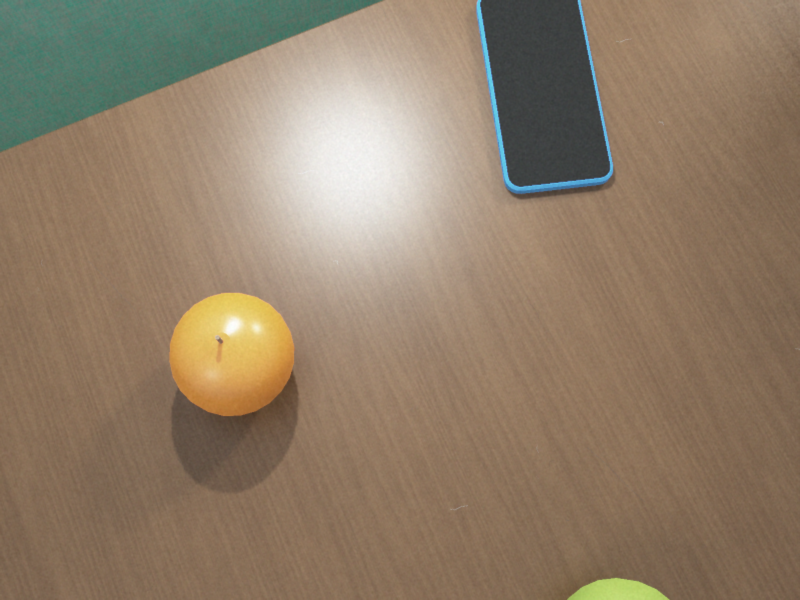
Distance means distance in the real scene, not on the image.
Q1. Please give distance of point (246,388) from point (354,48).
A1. 9.9 inches

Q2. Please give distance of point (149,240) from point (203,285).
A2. 1.8 inches

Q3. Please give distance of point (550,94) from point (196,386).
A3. 11.5 inches

